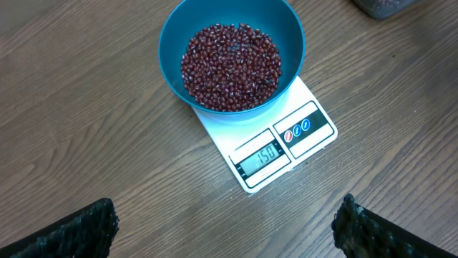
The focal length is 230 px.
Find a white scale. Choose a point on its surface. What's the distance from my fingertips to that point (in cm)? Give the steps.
Where the fingertips would meet: at (227, 212), depth ≈ 9.5 cm
White scale: at (266, 138), depth ≈ 31.9 cm
Ahead = object depth − fingertip depth = 31.9 − 9.5 = 22.4 cm
Right of the fingertips ≈ 5.1 cm
Down from the fingertips ≈ -2.2 cm
Straight-line distance = √(ahead² + right² + down²) = √(22.4² + 5.1² + (-2.2)²) = 23.1 cm
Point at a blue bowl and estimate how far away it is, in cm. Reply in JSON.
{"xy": [269, 14], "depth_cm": 29.8}
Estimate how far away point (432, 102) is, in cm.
33.3
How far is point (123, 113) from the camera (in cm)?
36.5
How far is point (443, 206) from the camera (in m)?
0.30
